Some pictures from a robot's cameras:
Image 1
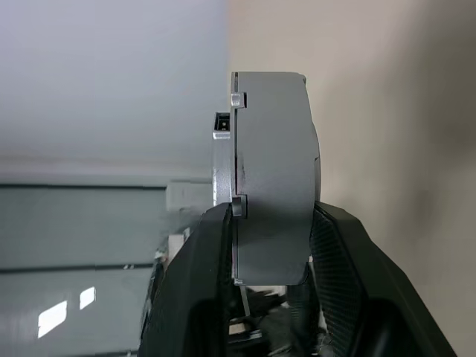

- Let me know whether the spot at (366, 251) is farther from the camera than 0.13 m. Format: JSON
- {"result": false}
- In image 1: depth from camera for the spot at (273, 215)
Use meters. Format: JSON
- {"result_m": 0.090}
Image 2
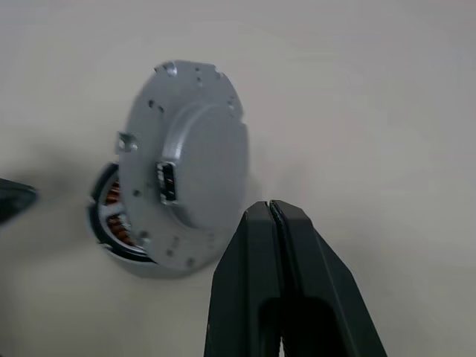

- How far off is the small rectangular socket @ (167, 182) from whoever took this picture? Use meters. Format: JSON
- {"result_m": 0.119}
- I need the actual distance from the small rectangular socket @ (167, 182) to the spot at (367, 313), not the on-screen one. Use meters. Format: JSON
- {"result_m": 0.084}
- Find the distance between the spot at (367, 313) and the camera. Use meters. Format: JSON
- {"result_m": 0.059}
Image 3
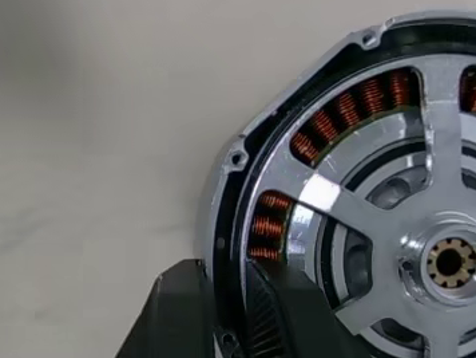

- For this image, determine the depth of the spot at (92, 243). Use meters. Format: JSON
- {"result_m": 0.121}
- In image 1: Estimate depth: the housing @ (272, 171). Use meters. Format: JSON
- {"result_m": 0.090}
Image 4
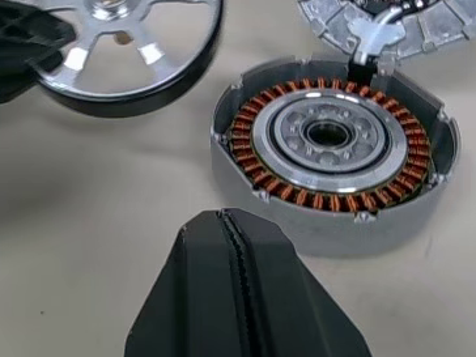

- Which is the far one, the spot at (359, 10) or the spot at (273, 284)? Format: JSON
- {"result": "spot at (359, 10)"}
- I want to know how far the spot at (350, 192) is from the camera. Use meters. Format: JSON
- {"result_m": 0.191}
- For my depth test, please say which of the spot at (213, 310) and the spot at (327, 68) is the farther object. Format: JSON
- {"result": "spot at (327, 68)"}
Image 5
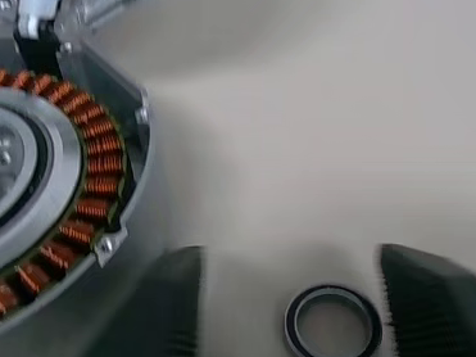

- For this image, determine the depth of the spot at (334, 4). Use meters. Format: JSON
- {"result_m": 0.190}
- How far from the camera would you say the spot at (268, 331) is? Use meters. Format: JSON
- {"result_m": 0.106}
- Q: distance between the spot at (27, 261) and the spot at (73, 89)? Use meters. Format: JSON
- {"result_m": 0.050}
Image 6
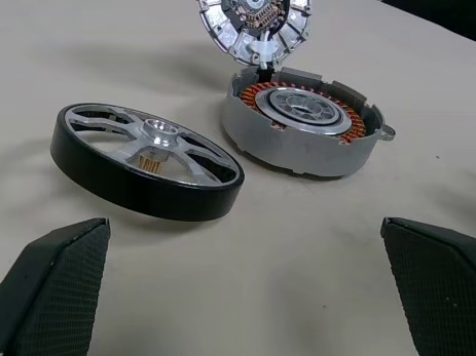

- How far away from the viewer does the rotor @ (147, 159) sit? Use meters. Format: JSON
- {"result_m": 0.171}
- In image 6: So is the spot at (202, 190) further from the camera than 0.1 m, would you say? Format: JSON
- {"result": true}
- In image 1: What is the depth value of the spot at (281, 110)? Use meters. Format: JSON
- {"result_m": 0.099}
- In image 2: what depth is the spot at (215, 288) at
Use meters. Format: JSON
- {"result_m": 0.062}
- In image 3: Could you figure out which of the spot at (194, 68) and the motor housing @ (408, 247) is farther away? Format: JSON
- {"result": "spot at (194, 68)"}
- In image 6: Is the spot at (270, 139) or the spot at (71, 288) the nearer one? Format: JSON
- {"result": "spot at (71, 288)"}
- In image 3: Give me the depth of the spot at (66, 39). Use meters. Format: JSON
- {"result_m": 0.125}
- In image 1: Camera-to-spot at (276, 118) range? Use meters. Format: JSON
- {"result_m": 0.097}
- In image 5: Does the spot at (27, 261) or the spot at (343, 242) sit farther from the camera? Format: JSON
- {"result": "spot at (343, 242)"}
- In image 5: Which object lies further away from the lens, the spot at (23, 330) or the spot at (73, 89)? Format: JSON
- {"result": "spot at (73, 89)"}
